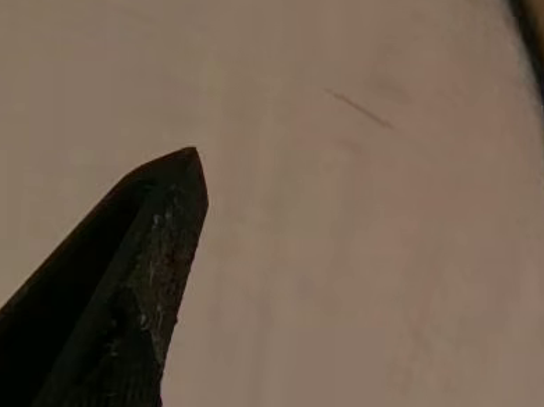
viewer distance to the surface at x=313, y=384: 28.0 cm
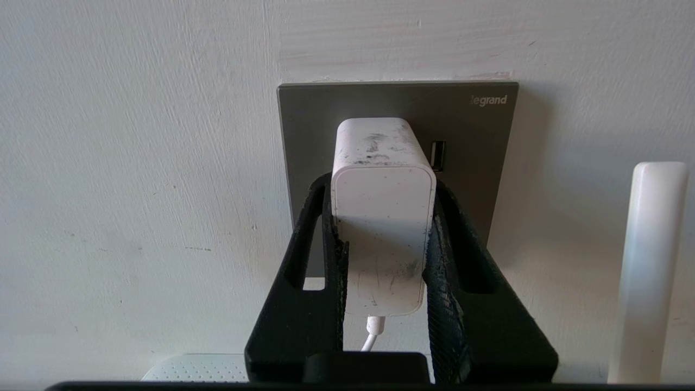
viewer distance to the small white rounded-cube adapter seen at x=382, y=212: 10.6 cm
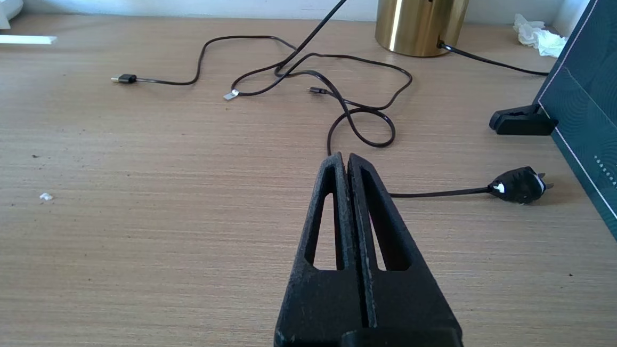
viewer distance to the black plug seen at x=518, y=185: 29.5 cm
